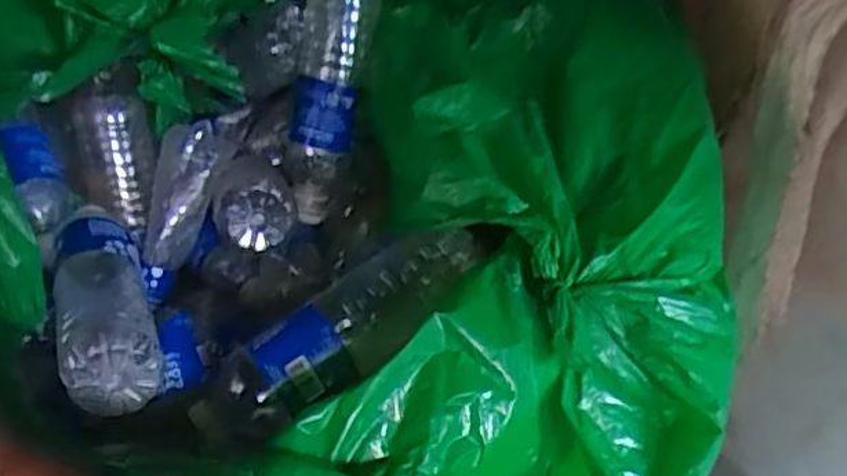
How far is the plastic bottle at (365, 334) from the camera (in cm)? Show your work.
Edge pixels: (202, 433), (496, 227)
Real size: about 22.8 cm
Size in pixels = sqrt((496 - 202)^2 + (433 - 227)^2) = 359 px
Focal length: about 800 px
Depth = focal length * real size / size in pixels = 800 * 22.8 / 359 = 50.8 cm
